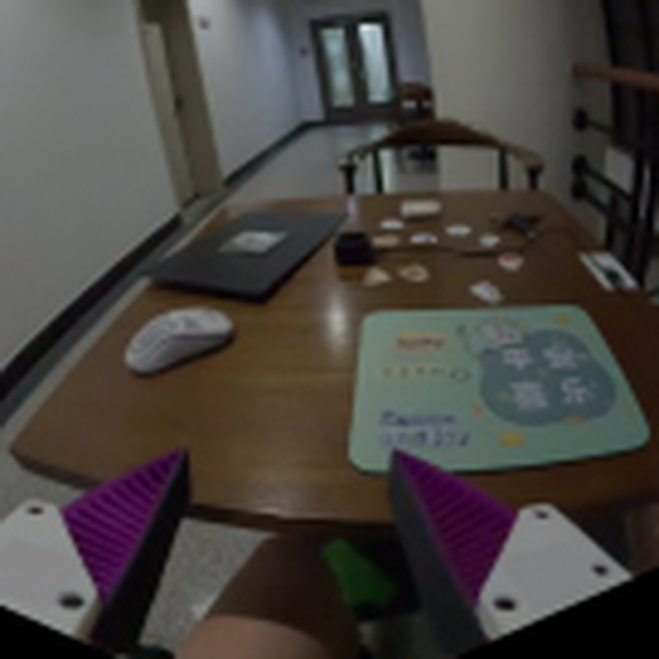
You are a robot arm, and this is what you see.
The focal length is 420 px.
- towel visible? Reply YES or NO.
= NO
- Find the dark closed laptop and give the pixel.
= column 239, row 254
- Range to pixel column 336, row 288, in millimetres?
= 531
- Give a pixel on the dark box, and its distance along the optical axis in millimetres.
= column 356, row 249, 572 mm
- Under 1000 mm from the camera, pixel column 128, row 176? Reply YES or NO.
= NO
- What is the distance between the camera and the pale grey mouse, in millimetres?
= 420
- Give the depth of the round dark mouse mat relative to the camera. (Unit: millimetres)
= not in frame
